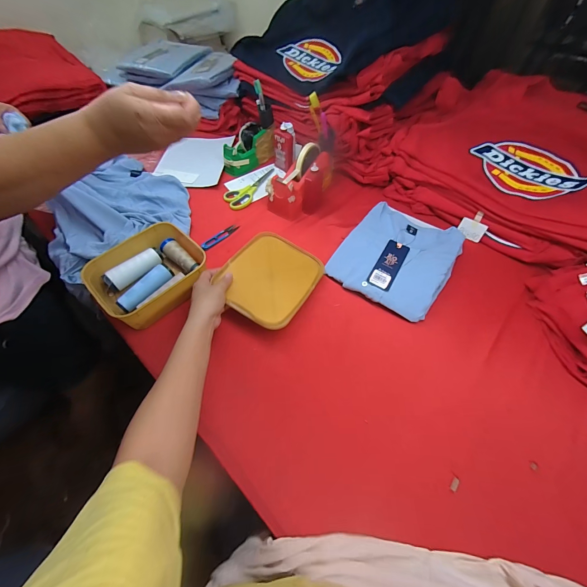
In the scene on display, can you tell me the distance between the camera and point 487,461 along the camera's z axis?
1.376 feet

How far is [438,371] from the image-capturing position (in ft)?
1.612

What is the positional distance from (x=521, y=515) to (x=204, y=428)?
45.1 centimetres

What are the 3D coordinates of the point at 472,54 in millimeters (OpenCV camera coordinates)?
(663, -887, 1052)

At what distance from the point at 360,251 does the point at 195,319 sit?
0.360 meters

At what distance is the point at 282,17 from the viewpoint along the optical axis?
33.10 inches

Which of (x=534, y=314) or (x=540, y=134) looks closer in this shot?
(x=534, y=314)

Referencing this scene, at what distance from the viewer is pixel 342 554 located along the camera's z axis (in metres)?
0.347

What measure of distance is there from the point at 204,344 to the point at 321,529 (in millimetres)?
304

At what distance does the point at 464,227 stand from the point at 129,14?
1613 millimetres

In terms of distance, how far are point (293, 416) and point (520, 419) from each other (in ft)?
1.157

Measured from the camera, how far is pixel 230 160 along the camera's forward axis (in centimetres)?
76.1

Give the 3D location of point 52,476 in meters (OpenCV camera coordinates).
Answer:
(-0.934, 0.710, 1.080)

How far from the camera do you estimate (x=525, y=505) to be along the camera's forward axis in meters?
0.386

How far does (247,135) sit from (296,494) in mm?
821

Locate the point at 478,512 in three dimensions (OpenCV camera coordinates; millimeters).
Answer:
(254, 302, 390)

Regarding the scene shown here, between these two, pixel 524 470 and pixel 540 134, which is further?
pixel 540 134

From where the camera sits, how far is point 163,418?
1.063ft

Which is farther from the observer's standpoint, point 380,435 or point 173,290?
point 173,290

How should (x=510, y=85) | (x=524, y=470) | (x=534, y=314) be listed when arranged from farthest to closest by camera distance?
(x=510, y=85) → (x=534, y=314) → (x=524, y=470)

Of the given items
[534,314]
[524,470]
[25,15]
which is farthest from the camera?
[25,15]

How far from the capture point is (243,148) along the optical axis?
78.7 centimetres

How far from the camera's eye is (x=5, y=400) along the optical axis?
3.296ft
